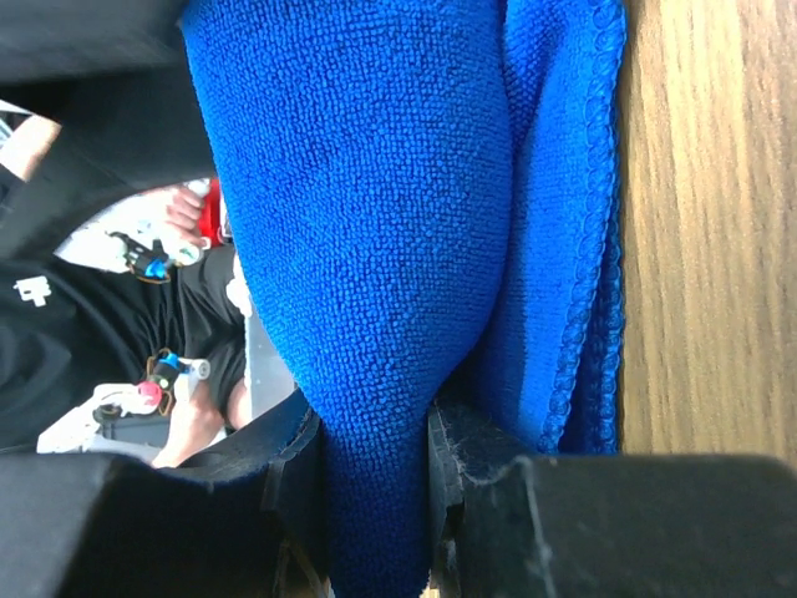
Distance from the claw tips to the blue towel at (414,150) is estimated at 7.3 cm.
